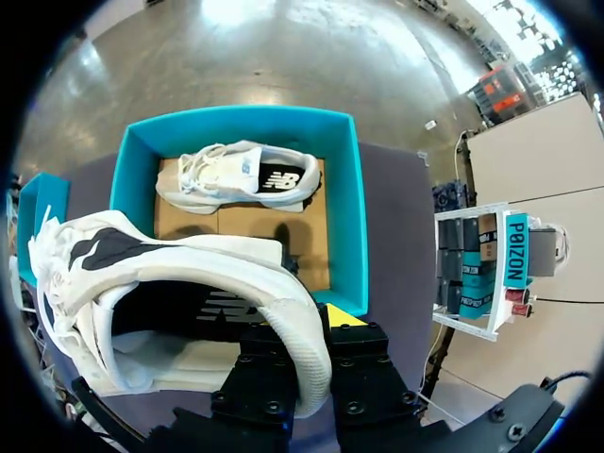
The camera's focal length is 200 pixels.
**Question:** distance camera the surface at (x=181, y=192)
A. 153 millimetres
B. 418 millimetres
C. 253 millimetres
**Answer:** C.

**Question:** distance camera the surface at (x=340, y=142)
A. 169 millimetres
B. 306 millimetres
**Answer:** B.

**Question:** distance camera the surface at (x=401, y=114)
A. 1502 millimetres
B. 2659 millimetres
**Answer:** A.

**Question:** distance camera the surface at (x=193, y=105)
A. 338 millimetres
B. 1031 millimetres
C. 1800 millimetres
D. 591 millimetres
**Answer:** B.

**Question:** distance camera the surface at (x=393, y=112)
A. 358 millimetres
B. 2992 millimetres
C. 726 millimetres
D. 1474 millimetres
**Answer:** D.

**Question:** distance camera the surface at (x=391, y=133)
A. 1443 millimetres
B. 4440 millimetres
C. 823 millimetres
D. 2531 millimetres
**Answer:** A.

